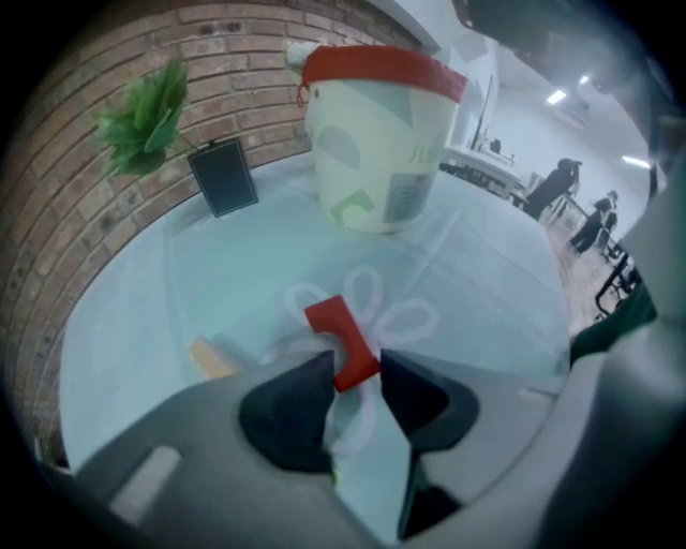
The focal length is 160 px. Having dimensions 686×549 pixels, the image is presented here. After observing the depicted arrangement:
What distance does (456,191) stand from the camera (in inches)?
13.68

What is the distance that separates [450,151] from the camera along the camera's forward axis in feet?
2.905

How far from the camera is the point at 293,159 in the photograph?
1.545 ft

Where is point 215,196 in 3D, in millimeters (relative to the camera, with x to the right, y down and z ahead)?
(-240, -134, 226)

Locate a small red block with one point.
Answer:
(356, 349)

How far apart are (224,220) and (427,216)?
1.198ft

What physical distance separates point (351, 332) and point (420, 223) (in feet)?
0.701

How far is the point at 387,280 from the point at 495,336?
13.5 centimetres

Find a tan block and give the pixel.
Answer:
[211,358]

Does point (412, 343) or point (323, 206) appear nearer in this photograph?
point (412, 343)

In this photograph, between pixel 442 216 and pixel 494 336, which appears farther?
pixel 442 216

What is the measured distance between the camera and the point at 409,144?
0.131 m

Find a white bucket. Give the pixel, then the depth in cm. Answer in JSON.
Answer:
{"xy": [381, 138], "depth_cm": 12.8}

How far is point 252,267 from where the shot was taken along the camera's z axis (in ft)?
0.593

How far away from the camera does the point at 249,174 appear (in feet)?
0.777

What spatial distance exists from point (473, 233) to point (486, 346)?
0.195 metres

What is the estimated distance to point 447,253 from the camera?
201 millimetres

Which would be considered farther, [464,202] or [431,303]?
[464,202]

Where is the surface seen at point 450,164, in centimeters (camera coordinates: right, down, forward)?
(75.6, -80.4, 96.6)

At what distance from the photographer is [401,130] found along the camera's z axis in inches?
4.71
